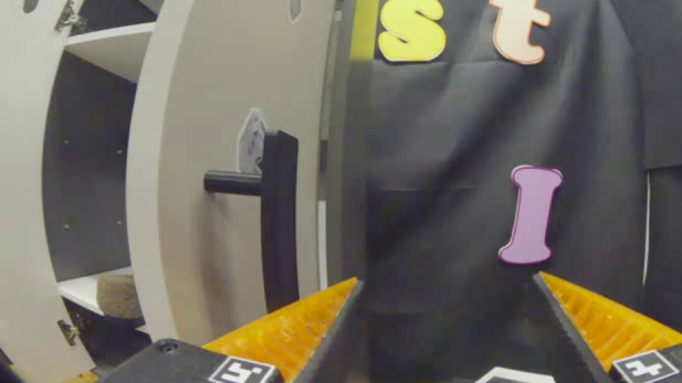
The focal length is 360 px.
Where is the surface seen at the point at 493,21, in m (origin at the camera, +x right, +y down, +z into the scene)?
(0.423, -0.561, 0.846)

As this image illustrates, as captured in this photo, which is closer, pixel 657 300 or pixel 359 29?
pixel 359 29

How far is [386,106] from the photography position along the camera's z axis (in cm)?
89.1

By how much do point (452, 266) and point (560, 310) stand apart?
32.17 inches

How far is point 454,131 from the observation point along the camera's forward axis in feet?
2.819

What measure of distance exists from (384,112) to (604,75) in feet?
2.136

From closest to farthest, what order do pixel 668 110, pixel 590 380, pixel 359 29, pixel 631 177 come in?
pixel 590 380 → pixel 359 29 → pixel 668 110 → pixel 631 177

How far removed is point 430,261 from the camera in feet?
2.907

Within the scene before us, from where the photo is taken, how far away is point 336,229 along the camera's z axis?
358mm

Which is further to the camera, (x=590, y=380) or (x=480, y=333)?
(x=480, y=333)

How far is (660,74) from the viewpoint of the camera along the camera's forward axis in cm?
59.4

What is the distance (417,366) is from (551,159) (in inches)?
30.43

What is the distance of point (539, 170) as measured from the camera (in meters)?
0.815

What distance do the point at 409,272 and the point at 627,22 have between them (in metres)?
1.071

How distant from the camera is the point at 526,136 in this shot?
825 millimetres

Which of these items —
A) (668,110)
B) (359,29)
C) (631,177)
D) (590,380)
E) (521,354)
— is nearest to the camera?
(590,380)

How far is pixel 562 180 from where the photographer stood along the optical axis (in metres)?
0.803

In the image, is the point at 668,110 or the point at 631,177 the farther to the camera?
the point at 631,177

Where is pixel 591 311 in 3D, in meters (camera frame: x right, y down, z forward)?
(0.083, 0.053, 0.096)

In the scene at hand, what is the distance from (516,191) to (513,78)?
353 millimetres

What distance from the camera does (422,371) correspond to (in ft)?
2.948

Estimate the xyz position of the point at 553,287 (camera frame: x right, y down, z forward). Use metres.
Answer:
(0.083, 0.049, 0.123)

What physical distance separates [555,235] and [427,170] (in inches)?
15.94
